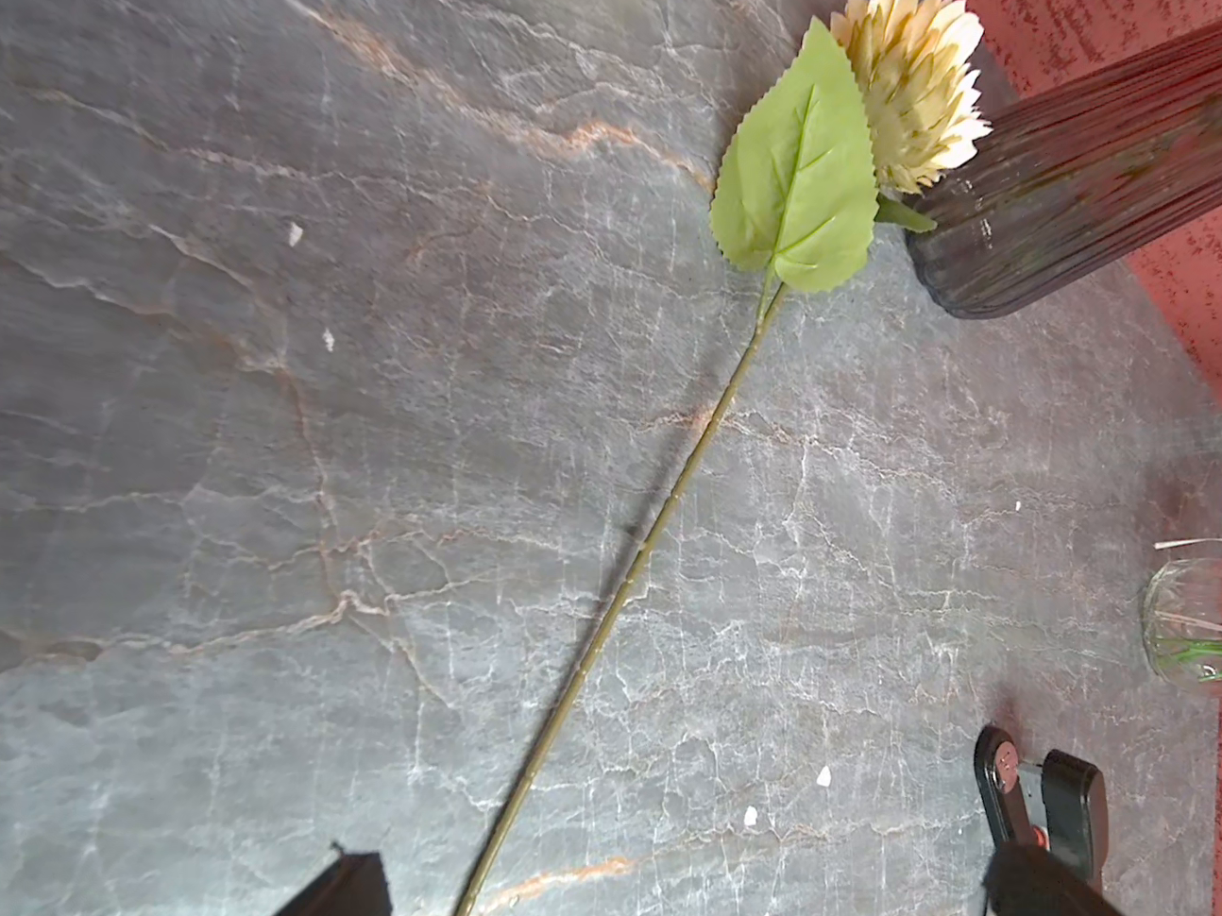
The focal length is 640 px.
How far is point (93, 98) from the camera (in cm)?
16.0
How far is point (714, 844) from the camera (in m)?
0.263
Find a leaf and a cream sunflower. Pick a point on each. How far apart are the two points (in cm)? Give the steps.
Leaf: at (795, 183), depth ≈ 27.3 cm
Cream sunflower: at (908, 42), depth ≈ 28.0 cm
Difference in the image plane ≈ 8.1 cm
Depth difference = 28.0 - 27.3 = 0.7 cm
Straight-line distance = √(difference in the image plane² + depth difference²) = √(8.1² + 0.7²) = 8.1 cm
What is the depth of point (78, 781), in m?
0.152
